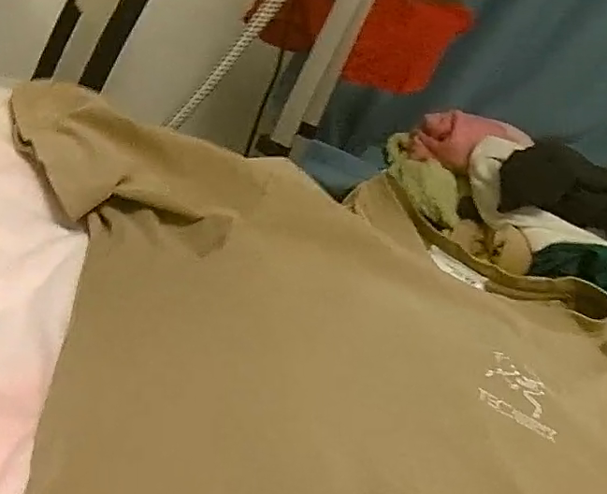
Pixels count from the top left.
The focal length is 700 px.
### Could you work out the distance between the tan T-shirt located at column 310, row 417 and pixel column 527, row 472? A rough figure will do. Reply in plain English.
Somewhere around 0.14 m.

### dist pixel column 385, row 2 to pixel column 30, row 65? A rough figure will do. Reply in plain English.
About 0.93 m, straight-line.

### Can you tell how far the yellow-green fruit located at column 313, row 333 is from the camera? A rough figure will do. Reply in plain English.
There isn't a yellow-green fruit in this view.

